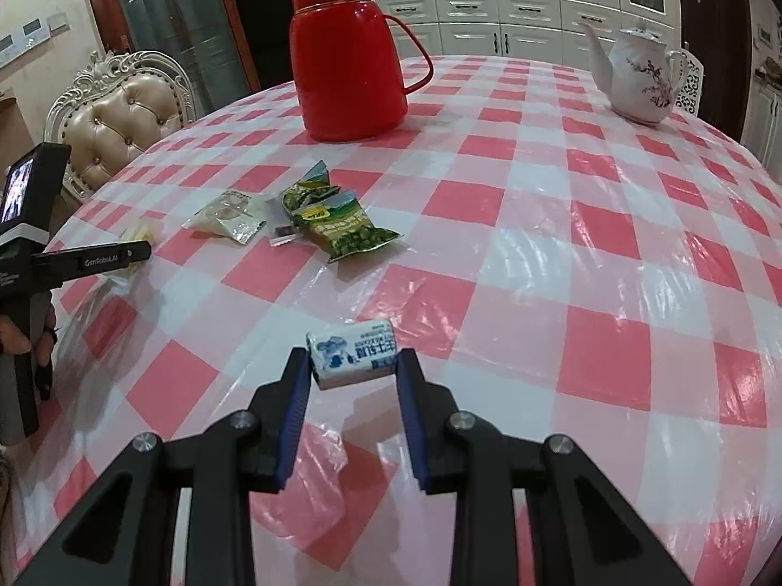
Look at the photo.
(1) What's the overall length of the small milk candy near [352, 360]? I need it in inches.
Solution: It's about 1.2 in long.
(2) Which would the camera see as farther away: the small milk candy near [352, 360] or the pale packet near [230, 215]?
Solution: The pale packet is further away.
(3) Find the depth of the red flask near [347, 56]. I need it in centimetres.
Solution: It's roughly 29.7 cm from the lens.
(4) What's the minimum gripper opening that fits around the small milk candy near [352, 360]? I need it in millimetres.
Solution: Approximately 21 mm.
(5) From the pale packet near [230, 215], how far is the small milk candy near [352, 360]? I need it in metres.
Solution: About 0.197 m.
